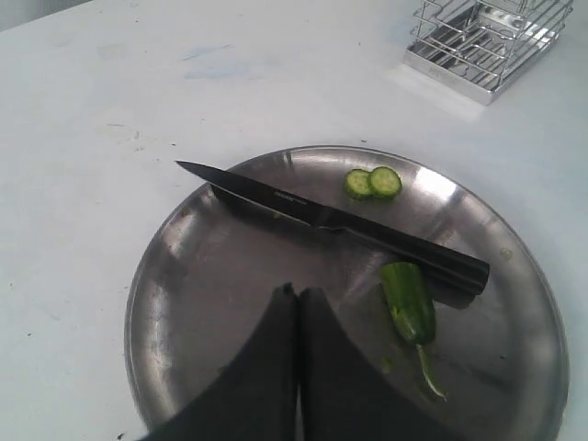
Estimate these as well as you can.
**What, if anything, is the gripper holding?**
Nothing visible

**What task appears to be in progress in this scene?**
A green vegetable appears to be in the process of being sliced.

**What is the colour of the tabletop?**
White

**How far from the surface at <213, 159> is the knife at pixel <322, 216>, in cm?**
~12.1 centimetres

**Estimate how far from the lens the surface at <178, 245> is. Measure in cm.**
~32.0 centimetres

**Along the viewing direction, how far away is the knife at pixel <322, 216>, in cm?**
~31.8 centimetres

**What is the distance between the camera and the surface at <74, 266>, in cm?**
~32.0 centimetres

